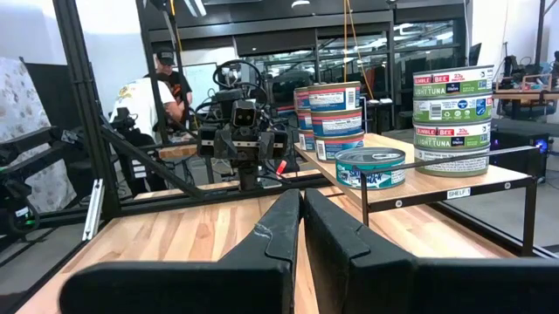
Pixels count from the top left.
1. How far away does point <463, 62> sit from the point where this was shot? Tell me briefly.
It's about 425.5 cm away.
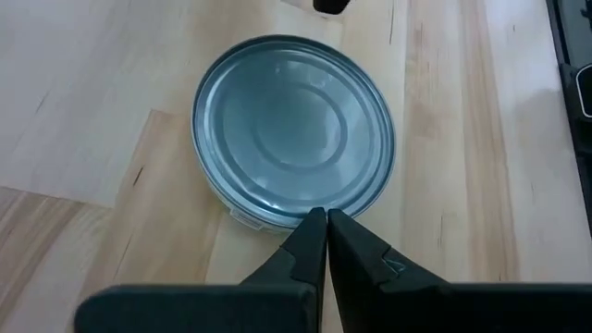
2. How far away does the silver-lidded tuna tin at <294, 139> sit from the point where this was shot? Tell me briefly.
It's about 11.6 cm away.
